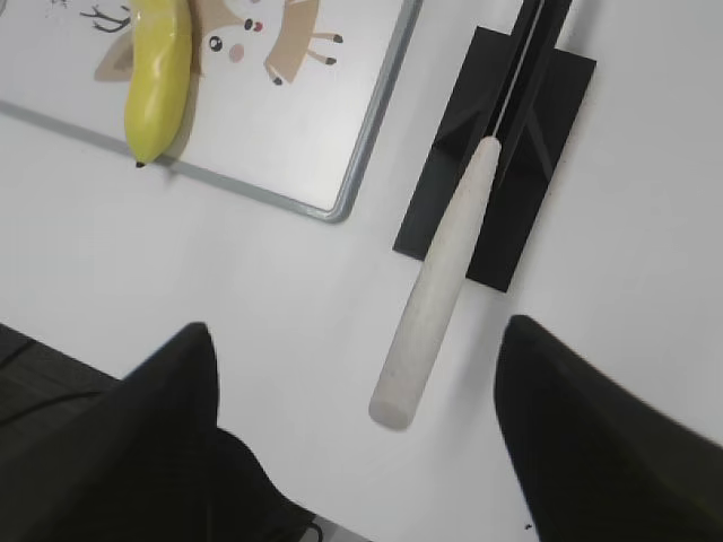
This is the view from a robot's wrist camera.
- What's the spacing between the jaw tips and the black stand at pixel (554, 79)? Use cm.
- 28.5 centimetres
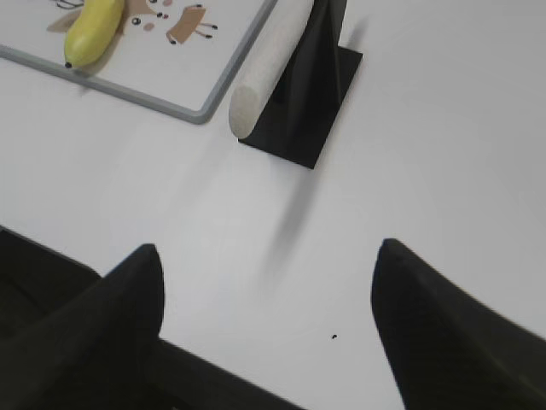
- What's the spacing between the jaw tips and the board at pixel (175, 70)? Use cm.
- 35.7 centimetres
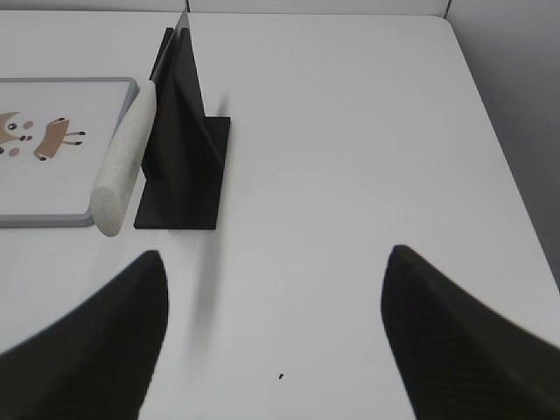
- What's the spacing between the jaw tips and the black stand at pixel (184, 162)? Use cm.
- 29.9 centimetres
